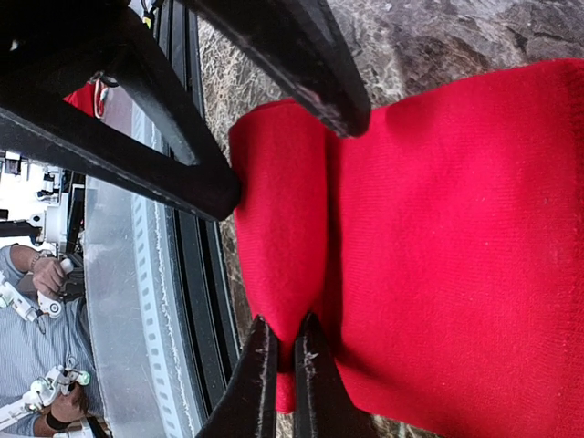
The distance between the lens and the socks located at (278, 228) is 75 mm.
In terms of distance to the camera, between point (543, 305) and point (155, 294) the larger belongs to point (155, 294).
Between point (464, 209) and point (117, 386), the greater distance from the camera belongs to point (117, 386).
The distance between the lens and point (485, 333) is 51 mm.
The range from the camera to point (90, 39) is 65 mm.
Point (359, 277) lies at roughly 75 mm from the camera.
